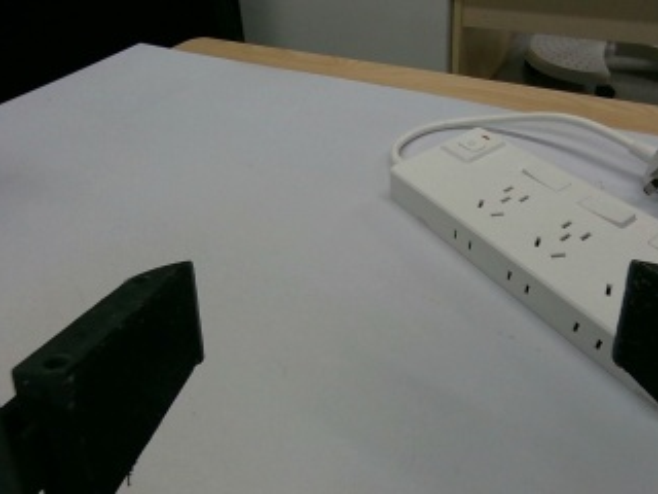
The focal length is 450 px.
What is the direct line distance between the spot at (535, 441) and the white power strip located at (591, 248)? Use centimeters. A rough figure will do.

11 cm

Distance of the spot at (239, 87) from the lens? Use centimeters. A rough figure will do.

51 cm

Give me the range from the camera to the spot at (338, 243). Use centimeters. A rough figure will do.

29 cm

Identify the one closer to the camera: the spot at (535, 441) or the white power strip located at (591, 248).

The spot at (535, 441)

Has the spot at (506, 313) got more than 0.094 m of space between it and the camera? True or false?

True

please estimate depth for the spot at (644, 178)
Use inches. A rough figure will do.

11 in

